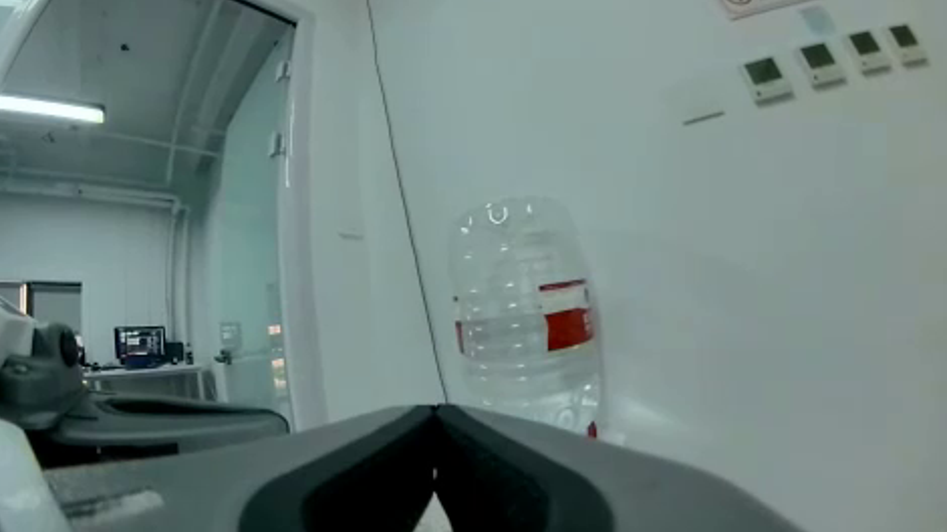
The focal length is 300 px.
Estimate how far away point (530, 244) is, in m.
0.468
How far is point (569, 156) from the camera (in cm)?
63.6
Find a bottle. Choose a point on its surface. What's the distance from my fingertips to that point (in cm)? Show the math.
Where the fingertips would meet: at (418, 393), depth ≈ 10.7 cm
Bottle: at (522, 303), depth ≈ 45.4 cm
Forward = object depth - fingertip depth = 45.4 - 10.7 = 34.7 cm
Right of the fingertips ≈ 13.8 cm
Down from the fingertips ≈ 2.8 cm
Straight-line distance = √(forward² + right² + down²) = √(34.7² + 13.8² + 2.8²) = 37.4 cm
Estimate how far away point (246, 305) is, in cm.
107.6
